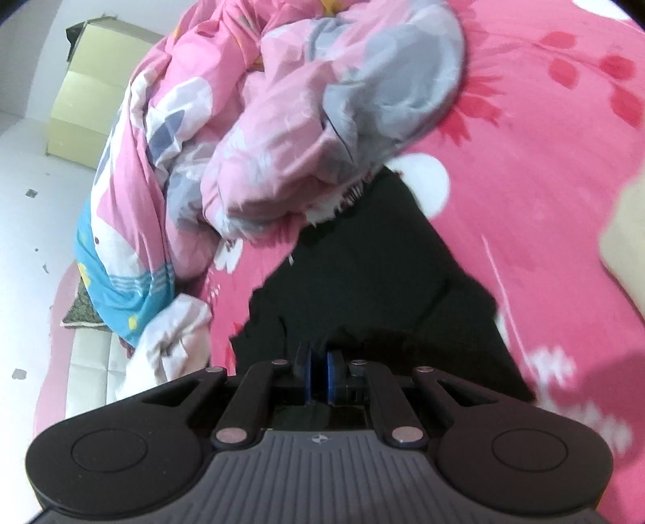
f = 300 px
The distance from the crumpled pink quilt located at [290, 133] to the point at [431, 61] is 0.207 meters.
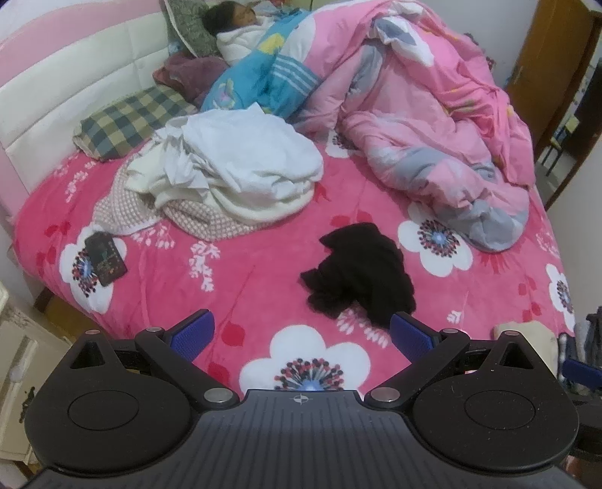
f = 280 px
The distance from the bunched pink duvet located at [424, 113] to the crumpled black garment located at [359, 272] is 0.631 meters.
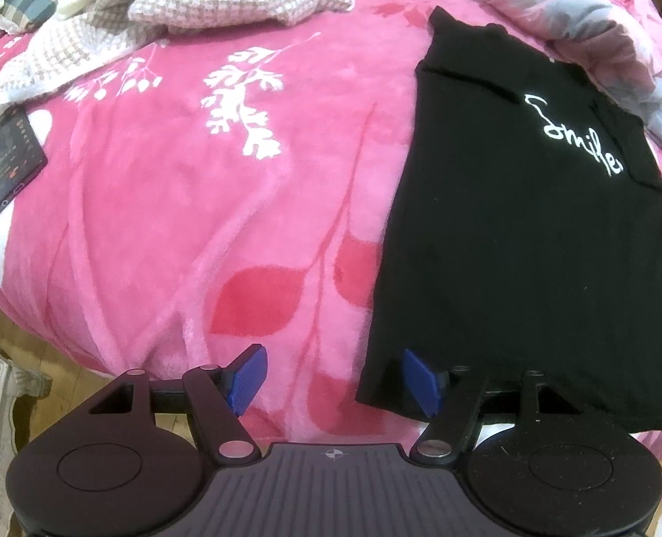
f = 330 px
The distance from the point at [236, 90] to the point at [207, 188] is 0.110 meters.
